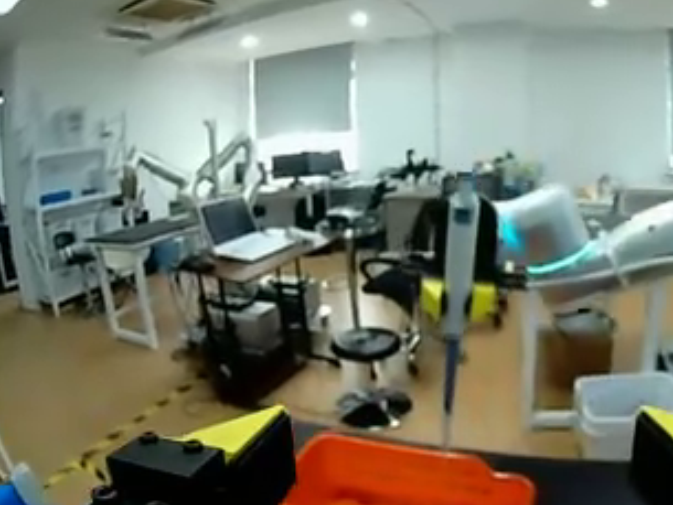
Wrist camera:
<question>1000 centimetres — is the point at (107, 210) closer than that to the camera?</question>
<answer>Yes</answer>
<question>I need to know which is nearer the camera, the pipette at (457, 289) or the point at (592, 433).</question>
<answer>The pipette at (457, 289) sits closer.</answer>
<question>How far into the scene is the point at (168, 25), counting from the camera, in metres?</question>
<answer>Close to 4.238 metres.</answer>
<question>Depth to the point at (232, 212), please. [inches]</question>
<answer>The camera is 95.4 inches from the point at (232, 212).</answer>
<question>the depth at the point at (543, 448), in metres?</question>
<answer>Depth: 1.662 metres.</answer>
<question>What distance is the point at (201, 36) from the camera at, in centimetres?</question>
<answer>433.8 centimetres from the camera.</answer>
